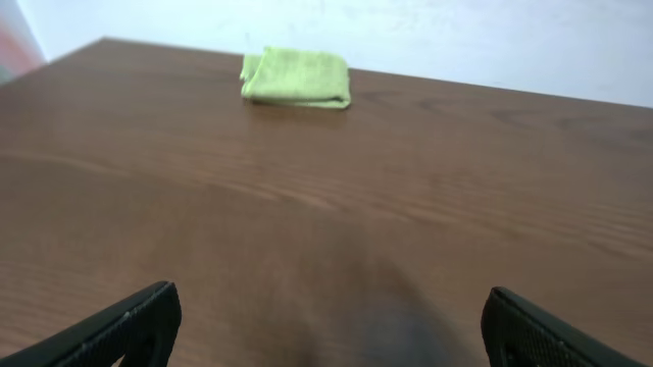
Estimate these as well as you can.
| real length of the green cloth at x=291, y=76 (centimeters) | 15.3 |
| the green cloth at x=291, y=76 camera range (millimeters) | 472 |
